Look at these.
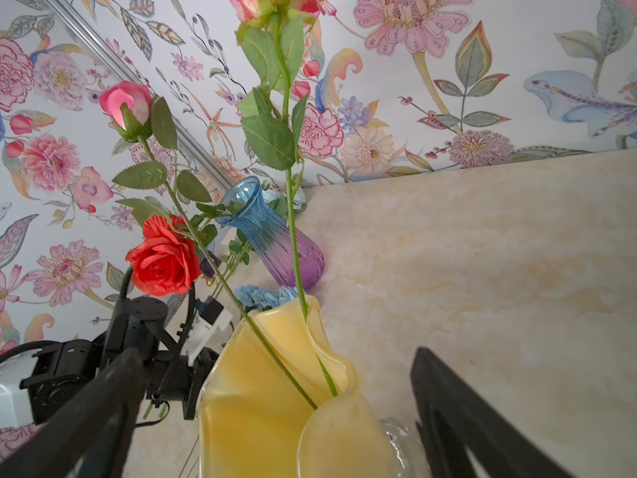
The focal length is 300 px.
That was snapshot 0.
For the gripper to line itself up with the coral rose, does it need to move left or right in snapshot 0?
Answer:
left
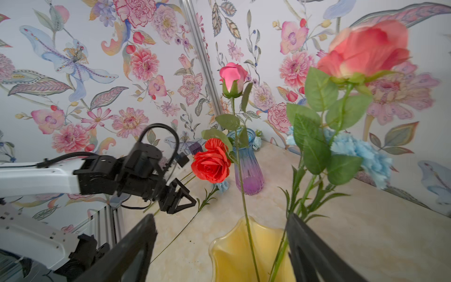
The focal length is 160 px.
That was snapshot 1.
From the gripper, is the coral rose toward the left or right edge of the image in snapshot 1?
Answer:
right
